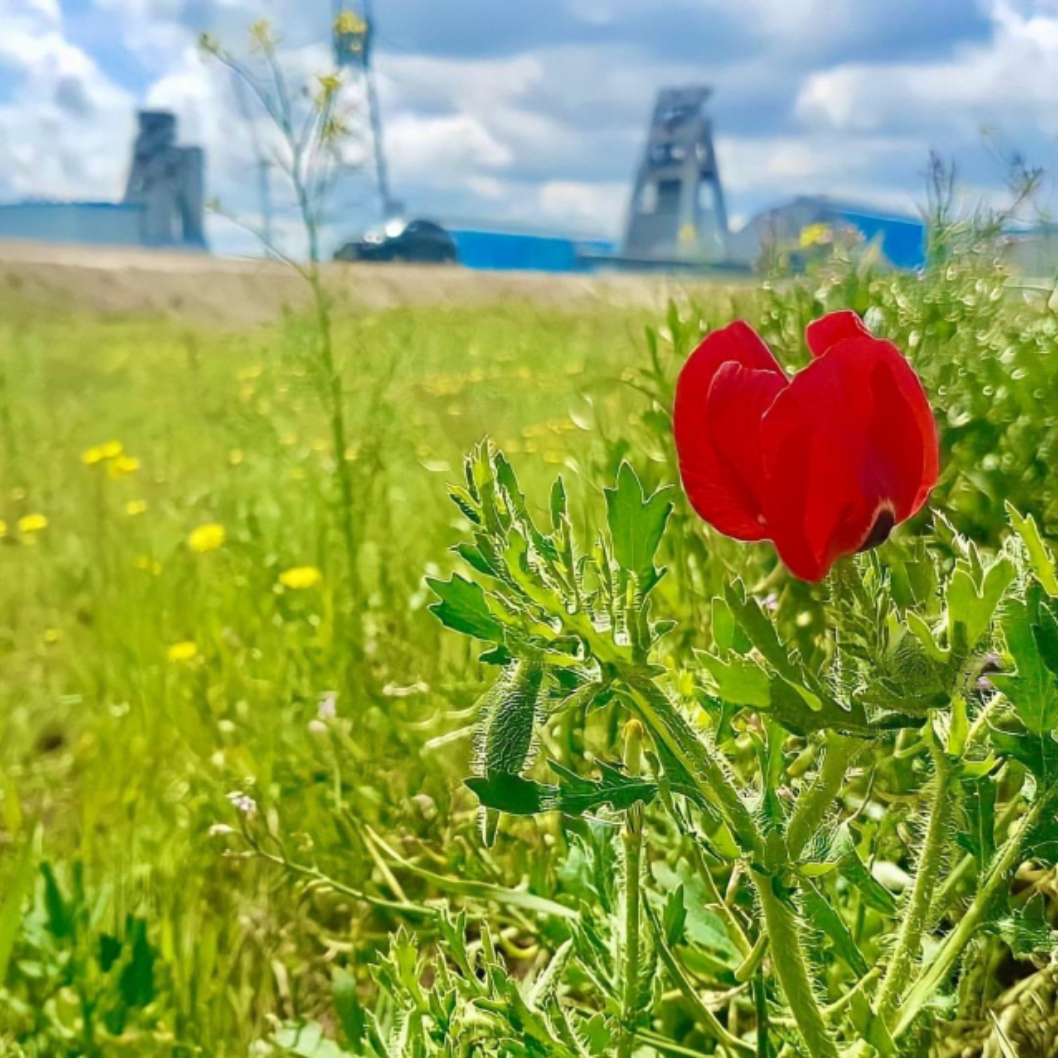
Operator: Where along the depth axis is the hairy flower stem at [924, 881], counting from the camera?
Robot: about 31.0 centimeters
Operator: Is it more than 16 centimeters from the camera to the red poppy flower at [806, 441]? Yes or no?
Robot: yes
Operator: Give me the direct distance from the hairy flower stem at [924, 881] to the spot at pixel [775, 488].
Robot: about 8.7 centimeters
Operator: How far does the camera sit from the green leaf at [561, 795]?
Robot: about 30.1 centimeters
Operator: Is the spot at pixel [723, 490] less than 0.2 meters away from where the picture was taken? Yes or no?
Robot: no
